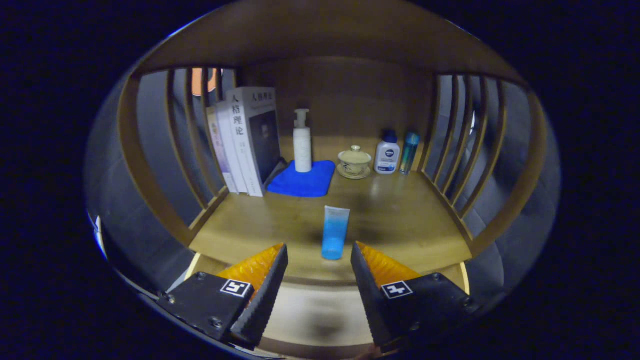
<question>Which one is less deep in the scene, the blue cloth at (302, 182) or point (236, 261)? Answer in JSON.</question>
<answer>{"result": "point (236, 261)"}</answer>
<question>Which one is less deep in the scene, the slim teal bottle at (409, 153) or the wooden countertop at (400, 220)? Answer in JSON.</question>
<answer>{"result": "wooden countertop"}</answer>
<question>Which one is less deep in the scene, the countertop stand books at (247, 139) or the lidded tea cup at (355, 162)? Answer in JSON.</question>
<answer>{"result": "countertop stand books"}</answer>
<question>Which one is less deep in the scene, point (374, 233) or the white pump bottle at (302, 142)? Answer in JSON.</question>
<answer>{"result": "point (374, 233)"}</answer>
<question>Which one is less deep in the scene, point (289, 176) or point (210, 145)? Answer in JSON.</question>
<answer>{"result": "point (210, 145)"}</answer>
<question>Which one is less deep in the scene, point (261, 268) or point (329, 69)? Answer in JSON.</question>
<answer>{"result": "point (261, 268)"}</answer>
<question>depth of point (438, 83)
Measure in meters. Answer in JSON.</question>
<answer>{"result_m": 0.245}</answer>
